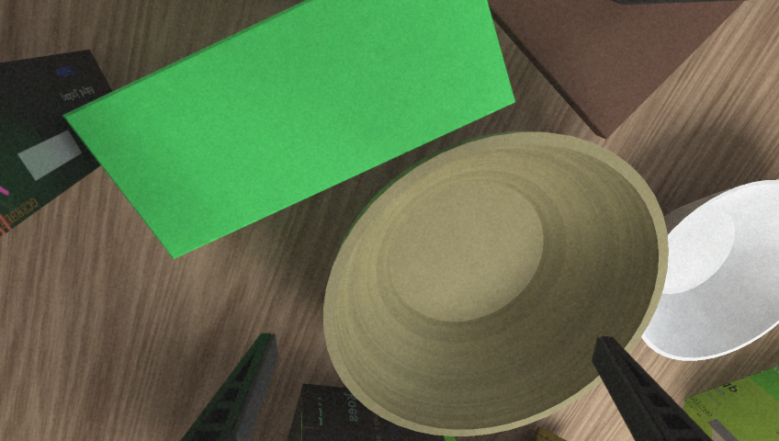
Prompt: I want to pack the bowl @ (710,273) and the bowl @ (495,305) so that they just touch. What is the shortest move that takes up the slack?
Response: Around 1.1 cm

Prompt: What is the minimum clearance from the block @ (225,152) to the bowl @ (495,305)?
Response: Around 0.5 cm

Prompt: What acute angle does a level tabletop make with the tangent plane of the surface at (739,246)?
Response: Around 52°

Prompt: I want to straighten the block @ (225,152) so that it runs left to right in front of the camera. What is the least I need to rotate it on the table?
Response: Around 23°

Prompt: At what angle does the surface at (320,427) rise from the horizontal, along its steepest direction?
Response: Around 90°

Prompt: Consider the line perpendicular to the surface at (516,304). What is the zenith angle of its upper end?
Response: Around 42°

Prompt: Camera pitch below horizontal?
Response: Around 64°

